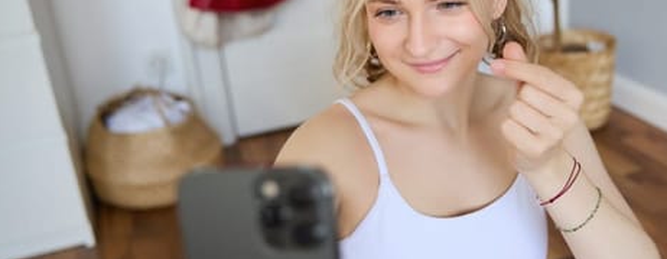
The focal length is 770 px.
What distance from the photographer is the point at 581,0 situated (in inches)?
120

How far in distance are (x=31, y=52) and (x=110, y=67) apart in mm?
750

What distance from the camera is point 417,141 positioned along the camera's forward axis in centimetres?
97

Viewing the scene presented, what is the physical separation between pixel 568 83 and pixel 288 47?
2.29m

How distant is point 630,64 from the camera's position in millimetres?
2841

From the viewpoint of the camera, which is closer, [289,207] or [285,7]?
[289,207]

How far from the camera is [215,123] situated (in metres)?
2.99

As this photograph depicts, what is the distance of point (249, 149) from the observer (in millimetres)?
2986

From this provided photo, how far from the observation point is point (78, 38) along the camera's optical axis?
9.09ft

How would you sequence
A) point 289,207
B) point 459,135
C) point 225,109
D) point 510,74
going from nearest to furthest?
point 289,207, point 510,74, point 459,135, point 225,109

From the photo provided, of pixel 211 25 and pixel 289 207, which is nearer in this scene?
pixel 289 207

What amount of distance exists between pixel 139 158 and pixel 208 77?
55cm

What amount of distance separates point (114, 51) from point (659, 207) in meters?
1.89

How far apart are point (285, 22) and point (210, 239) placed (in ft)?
7.90

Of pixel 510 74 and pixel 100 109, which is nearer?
pixel 510 74

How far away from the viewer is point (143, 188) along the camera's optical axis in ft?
8.15

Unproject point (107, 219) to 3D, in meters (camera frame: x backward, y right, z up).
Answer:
(-2.54, -0.69, -0.27)

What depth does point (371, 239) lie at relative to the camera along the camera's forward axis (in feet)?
2.84

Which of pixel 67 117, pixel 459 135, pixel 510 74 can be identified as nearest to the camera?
pixel 510 74

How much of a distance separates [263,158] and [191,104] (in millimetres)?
328

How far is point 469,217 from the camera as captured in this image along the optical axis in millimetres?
892

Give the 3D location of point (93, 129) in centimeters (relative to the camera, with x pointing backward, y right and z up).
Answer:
(-260, -75, 0)

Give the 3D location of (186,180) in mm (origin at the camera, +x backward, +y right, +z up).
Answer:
(-534, -95, -33)
